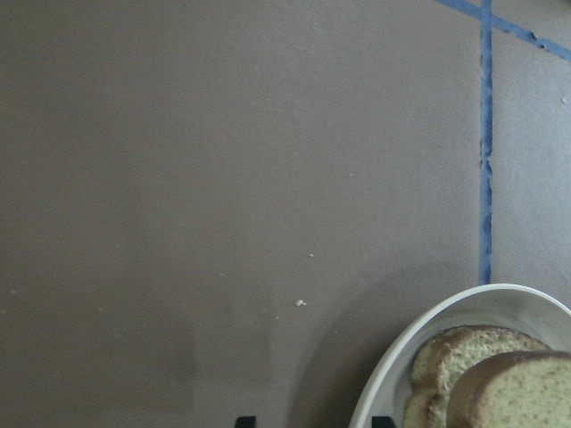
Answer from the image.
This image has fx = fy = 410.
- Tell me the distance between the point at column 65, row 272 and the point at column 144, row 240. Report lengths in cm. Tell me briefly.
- Around 3.3 centimeters, point to point.
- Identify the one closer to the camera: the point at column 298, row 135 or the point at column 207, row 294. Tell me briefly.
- That's the point at column 207, row 294.
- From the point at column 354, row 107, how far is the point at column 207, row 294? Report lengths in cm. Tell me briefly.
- About 12.9 centimeters, straight-line.
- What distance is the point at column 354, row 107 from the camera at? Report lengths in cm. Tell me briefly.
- I'd estimate 23.1 centimeters.
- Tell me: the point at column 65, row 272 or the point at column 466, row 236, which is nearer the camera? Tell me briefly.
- I'd say the point at column 65, row 272.
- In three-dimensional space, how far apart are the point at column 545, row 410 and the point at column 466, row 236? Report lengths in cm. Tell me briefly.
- About 10.3 centimeters apart.
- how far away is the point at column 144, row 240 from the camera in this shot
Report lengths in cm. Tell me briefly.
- 17.8 centimeters or so.
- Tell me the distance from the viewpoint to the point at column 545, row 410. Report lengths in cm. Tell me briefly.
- I'd say 17.7 centimeters.
